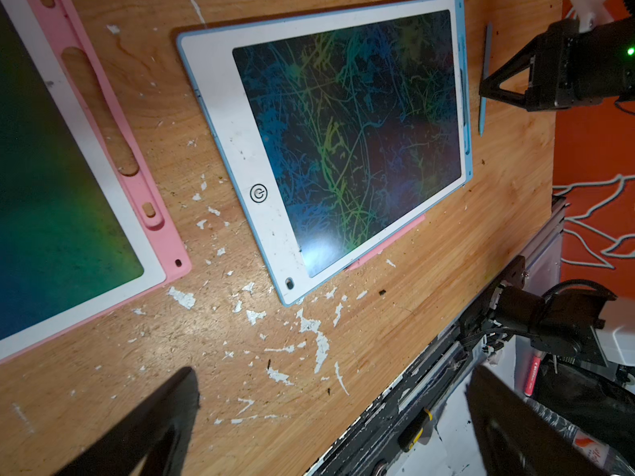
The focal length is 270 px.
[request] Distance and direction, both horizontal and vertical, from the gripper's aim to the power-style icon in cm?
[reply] 5.3 centimetres left and 2.2 centimetres up, roughly.
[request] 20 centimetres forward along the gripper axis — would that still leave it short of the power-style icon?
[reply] nope
